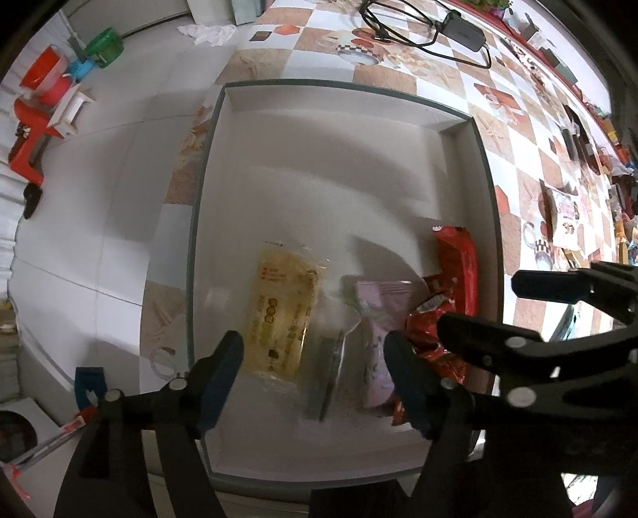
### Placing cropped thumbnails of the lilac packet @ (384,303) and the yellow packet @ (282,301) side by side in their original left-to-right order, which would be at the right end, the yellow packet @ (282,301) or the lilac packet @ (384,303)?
The lilac packet

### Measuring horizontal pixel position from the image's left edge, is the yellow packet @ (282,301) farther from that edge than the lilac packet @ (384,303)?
No

